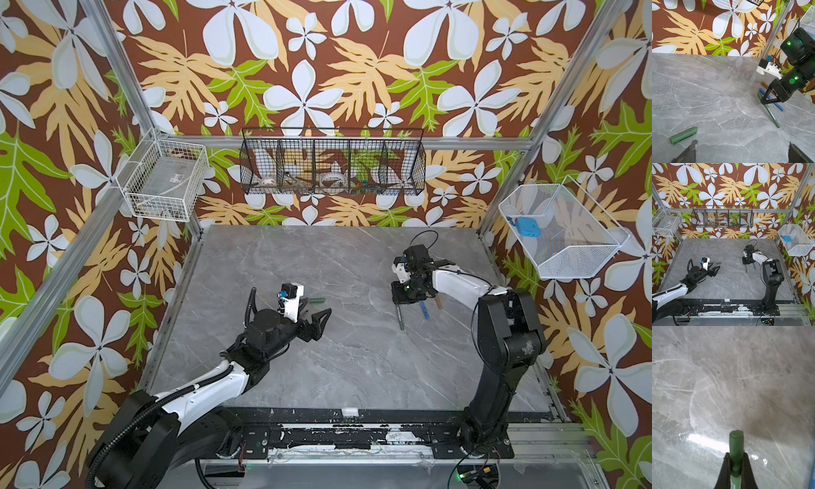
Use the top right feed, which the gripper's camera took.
| claw tip to the green pen located at (771,114) distance | 31 centimeters. |
| the green cap located at (683,135) distance along gripper axis | 11 centimeters. |
| forward gap from the jaw tips along the gripper's axis to the blue pen located at (779,106) | 31 centimeters. |
